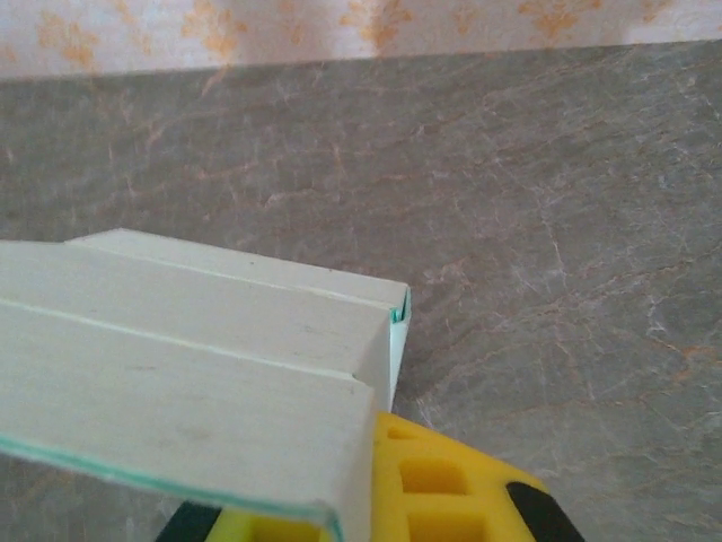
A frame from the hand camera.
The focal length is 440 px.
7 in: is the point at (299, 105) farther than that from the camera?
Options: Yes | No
Yes
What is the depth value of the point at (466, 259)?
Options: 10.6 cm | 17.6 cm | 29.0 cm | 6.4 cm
29.0 cm
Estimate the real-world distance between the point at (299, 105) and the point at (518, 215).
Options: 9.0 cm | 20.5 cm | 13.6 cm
20.5 cm
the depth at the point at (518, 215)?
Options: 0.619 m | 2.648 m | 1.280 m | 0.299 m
0.299 m
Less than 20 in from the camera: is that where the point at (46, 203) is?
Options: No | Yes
Yes
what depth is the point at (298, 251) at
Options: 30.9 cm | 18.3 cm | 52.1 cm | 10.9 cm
30.9 cm
